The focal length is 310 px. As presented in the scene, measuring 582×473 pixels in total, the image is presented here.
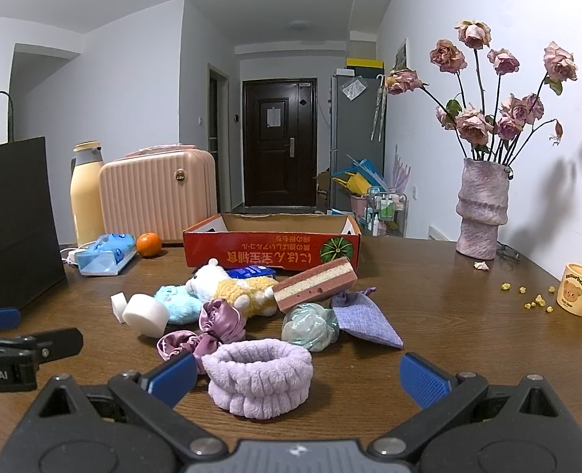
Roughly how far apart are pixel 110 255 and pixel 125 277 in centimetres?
5.6

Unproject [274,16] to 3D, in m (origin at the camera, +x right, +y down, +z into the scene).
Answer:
(-0.221, -2.758, 3.165)

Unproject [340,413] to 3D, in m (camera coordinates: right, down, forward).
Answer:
(0.046, 0.164, 0.256)

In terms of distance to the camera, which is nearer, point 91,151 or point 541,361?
point 541,361

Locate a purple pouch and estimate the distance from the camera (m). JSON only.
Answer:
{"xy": [366, 321], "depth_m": 0.342}

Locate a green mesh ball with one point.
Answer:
[309,327]

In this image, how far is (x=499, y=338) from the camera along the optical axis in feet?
1.16

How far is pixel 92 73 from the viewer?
2.60m

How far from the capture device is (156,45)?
2503 millimetres

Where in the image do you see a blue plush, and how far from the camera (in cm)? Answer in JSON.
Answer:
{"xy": [176, 303], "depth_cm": 39.7}

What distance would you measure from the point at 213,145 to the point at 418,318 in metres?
4.01

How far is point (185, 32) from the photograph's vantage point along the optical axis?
255.8 cm

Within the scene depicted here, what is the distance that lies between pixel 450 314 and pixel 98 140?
3.52 m

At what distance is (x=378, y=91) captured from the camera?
2.89m

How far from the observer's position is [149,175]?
702 millimetres

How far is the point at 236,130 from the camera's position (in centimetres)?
461.2

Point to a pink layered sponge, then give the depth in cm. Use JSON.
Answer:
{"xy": [314, 284], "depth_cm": 36.2}

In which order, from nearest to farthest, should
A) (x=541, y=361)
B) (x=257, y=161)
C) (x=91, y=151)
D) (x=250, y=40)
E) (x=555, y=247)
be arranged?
(x=541, y=361) → (x=555, y=247) → (x=91, y=151) → (x=250, y=40) → (x=257, y=161)

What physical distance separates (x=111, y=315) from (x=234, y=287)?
22.4 centimetres

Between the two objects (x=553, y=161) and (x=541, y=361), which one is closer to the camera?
(x=541, y=361)

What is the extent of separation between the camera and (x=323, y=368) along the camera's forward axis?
1.055 feet

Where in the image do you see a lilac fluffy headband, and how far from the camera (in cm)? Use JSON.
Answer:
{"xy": [260, 374], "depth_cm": 24.4}
